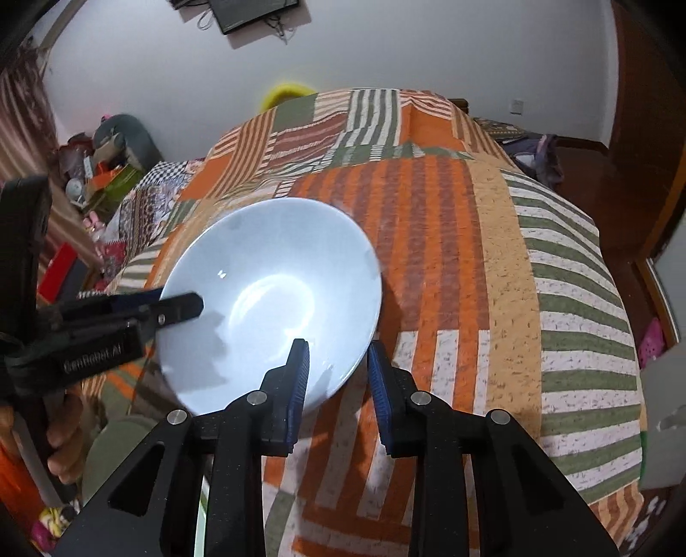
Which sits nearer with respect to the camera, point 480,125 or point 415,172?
point 415,172

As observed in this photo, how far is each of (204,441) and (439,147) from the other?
390 millimetres

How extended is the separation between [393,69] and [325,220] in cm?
133.2

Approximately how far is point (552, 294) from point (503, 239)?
5.4 cm

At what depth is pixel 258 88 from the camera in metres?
1.054

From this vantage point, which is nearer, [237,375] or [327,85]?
[237,375]

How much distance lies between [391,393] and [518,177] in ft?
0.791

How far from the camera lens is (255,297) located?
185mm

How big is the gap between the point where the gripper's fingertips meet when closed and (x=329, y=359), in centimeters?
1.4

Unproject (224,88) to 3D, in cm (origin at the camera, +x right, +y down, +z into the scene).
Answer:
(-58.7, -104.4, 103.3)

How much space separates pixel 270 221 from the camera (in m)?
0.178

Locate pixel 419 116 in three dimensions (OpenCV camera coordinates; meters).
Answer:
(0.158, -0.315, 0.405)

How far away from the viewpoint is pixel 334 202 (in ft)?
0.742

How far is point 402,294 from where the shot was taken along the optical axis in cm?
16.6

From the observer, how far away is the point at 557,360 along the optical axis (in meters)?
0.107

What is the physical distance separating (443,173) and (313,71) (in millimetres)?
1252

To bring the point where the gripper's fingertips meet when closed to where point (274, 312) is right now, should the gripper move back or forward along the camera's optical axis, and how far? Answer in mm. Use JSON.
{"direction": "forward", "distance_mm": 49}

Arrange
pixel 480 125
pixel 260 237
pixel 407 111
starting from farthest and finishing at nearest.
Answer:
pixel 480 125 > pixel 407 111 > pixel 260 237

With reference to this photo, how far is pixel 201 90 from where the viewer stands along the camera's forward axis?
3.325ft

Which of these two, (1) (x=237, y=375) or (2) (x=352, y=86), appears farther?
(2) (x=352, y=86)

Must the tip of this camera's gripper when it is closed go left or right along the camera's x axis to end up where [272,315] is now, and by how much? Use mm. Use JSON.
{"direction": "left", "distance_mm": 44}

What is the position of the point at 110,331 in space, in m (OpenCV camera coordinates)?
(-0.100, 0.021, 0.085)

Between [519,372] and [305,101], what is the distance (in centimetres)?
66.0

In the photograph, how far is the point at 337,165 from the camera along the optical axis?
32.9 centimetres

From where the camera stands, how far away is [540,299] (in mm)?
128

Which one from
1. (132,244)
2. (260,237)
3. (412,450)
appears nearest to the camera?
(412,450)

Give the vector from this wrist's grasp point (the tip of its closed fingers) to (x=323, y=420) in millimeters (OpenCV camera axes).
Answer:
(-8, 39, 6)
